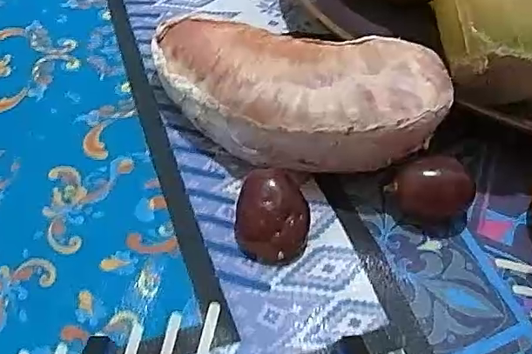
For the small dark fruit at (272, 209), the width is 2.0 centimetres.
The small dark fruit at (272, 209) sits 14.4 centimetres from the camera.
